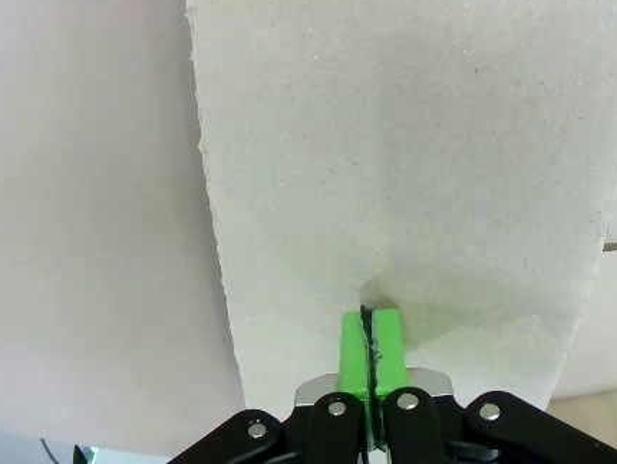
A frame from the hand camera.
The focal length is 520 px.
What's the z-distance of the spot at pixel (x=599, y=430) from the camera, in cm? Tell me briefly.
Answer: Approximately 27.6 centimetres.
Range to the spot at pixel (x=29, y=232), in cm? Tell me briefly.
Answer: About 25.3 centimetres.
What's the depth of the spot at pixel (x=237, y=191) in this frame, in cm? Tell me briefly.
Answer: Close to 12.8 centimetres.
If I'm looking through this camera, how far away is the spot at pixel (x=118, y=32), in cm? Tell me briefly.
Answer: 19.7 centimetres from the camera.
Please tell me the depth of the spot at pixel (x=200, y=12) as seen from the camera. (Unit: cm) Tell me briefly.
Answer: Approximately 10.3 centimetres.
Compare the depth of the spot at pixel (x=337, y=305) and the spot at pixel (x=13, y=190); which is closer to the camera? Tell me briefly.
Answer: The spot at pixel (x=337, y=305), I think.
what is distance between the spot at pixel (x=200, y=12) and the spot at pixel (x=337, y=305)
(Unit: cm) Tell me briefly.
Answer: roughly 8.5 centimetres
